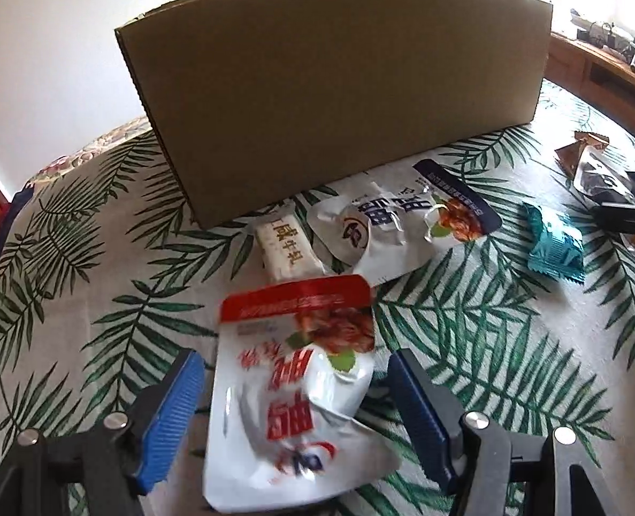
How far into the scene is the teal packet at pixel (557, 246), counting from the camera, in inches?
That's 5.2 inches.
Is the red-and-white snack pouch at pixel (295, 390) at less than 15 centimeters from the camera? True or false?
true
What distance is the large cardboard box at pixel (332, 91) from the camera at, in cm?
It's roughly 15.0 centimeters from the lens.
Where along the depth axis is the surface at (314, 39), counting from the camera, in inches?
Depth: 4.9 inches.
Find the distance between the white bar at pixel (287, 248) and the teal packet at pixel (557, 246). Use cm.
They're about 13.4 centimeters apart.
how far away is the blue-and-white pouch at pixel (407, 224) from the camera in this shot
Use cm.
14.7 centimeters or so.
